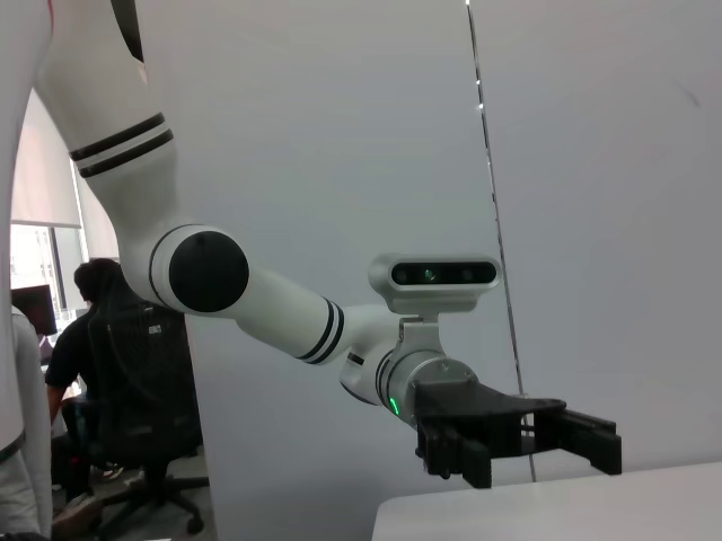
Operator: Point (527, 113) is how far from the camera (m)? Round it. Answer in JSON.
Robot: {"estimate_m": 0.70}
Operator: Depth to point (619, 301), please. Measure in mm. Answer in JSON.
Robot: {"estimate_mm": 699}
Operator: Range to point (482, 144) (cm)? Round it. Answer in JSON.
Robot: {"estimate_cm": 70}
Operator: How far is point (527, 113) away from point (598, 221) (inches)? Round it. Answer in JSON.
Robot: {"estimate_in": 5}
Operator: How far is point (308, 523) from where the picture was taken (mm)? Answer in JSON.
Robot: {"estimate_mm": 733}
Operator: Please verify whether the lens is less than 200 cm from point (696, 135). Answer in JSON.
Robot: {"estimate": true}
